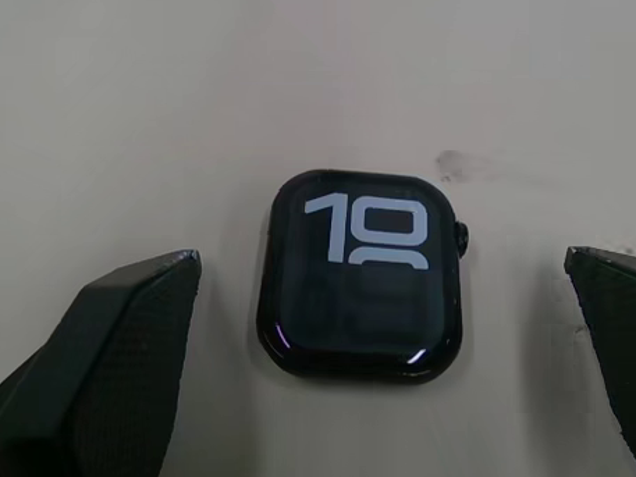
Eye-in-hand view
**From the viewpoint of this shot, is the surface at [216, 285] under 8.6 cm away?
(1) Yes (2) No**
2

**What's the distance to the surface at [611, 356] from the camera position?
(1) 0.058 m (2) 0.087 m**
2

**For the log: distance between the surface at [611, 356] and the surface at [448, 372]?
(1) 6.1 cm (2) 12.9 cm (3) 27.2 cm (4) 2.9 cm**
4

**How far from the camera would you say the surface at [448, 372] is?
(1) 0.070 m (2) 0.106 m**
2

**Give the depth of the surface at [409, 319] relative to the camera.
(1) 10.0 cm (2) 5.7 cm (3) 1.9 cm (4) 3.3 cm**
1

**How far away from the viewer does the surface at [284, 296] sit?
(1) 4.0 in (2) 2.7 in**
1

